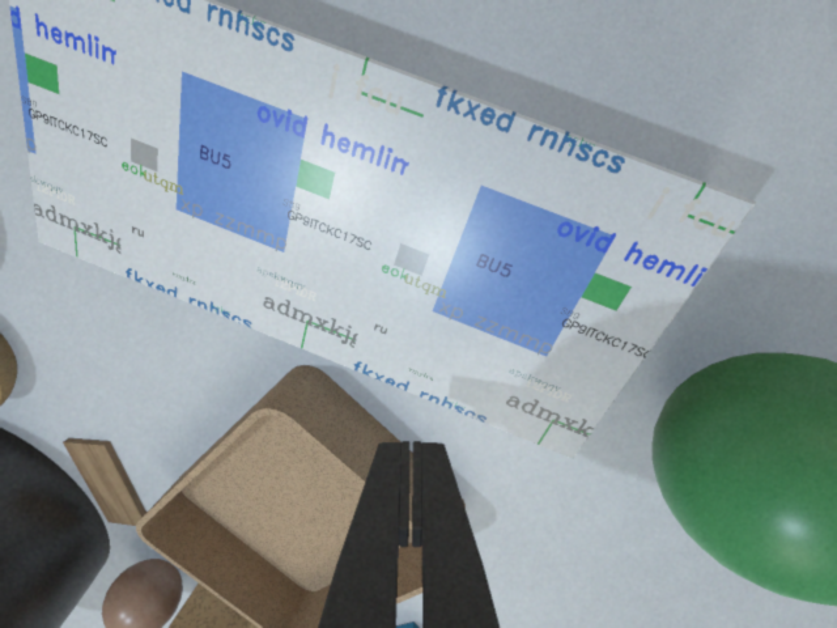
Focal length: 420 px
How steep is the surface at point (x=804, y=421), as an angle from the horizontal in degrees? approximately 63°
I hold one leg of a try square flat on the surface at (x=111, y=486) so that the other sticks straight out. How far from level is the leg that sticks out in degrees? approximately 90°
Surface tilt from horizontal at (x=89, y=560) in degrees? approximately 80°
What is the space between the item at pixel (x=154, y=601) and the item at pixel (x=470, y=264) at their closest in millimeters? approximately 215mm
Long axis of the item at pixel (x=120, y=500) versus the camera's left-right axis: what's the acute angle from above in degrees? approximately 84°
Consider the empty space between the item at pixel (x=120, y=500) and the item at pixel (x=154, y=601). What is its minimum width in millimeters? approximately 24mm
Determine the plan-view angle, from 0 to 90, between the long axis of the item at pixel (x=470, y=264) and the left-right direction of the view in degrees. approximately 18°
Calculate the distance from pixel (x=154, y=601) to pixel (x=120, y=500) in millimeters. approximately 63mm
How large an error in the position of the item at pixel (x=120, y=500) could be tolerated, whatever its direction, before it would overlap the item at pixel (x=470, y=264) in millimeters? approximately 136mm
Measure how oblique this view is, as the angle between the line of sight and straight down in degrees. approximately 28°
